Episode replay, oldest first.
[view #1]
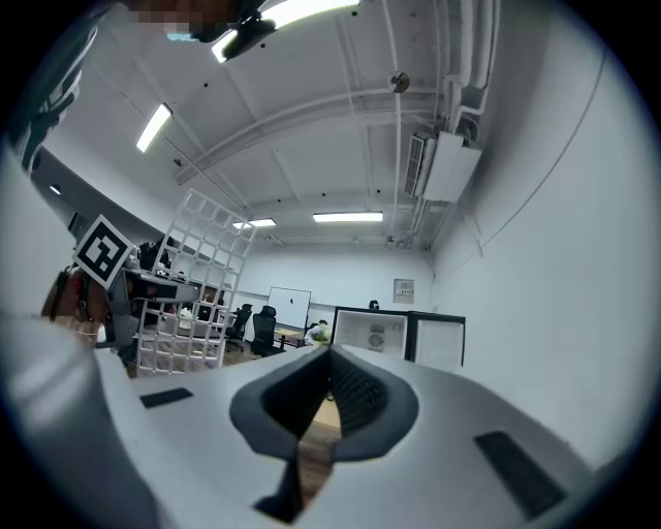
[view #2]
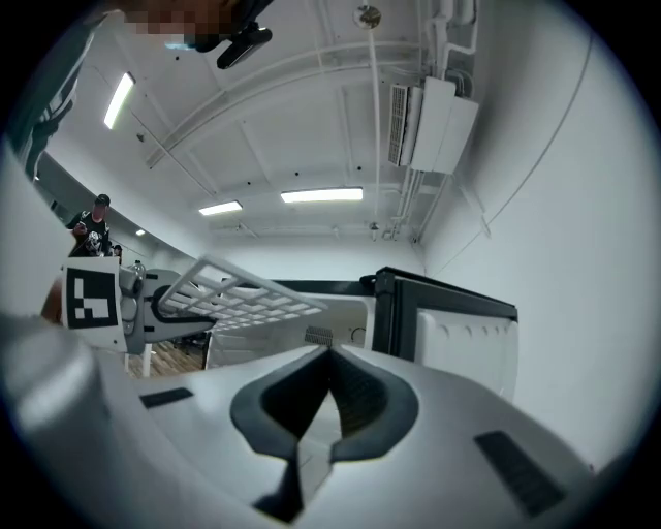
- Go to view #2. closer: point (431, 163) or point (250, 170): Point (431, 163).
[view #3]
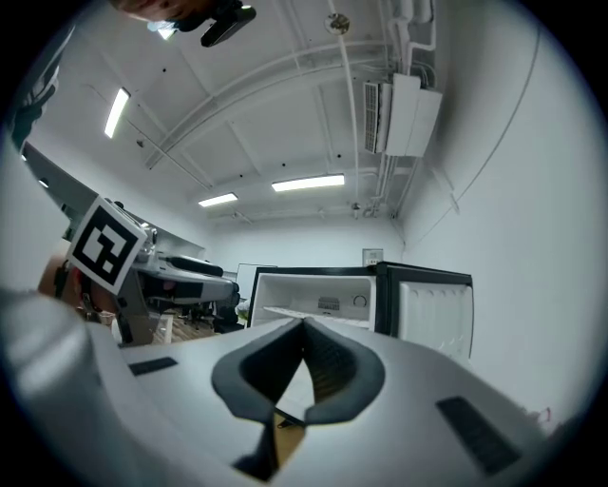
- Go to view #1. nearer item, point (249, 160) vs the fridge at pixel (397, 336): The fridge at pixel (397, 336).
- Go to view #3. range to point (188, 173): 8.3 feet.
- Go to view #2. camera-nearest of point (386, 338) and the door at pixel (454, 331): Point (386, 338).
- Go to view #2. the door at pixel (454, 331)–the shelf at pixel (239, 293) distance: 0.8 feet.
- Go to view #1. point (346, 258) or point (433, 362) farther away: Point (346, 258).
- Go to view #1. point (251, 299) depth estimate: 14.0 feet.
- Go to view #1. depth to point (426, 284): 10.6 feet.
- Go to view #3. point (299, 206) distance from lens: 11.3 feet.
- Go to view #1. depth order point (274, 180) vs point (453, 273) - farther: Point (274, 180).
